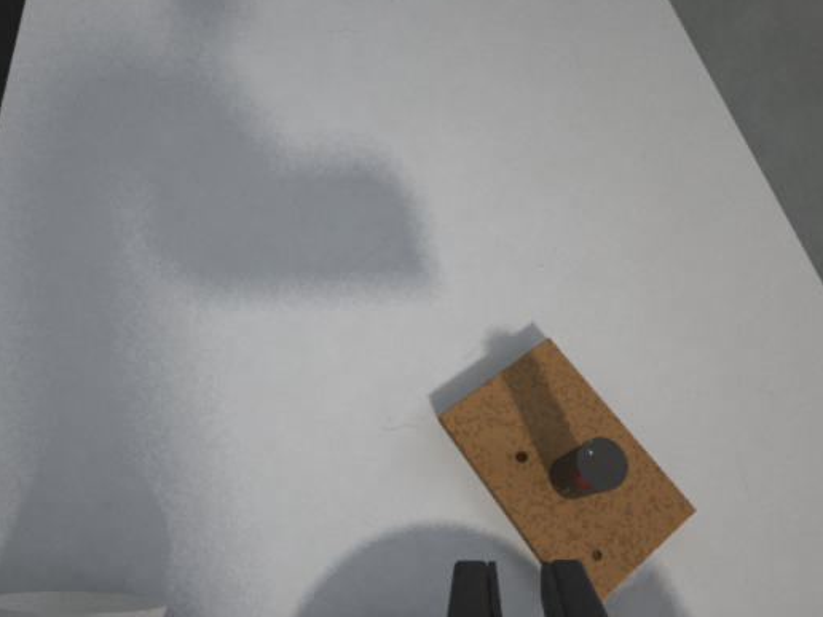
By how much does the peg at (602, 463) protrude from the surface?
Approx. 0.05 meters
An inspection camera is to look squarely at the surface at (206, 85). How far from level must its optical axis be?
Approx. 90 degrees
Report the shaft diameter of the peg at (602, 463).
Approx. 0.02 meters
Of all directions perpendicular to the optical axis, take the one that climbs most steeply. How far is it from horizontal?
Approx. 25 degrees
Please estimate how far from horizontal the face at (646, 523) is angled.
Approx. 0 degrees
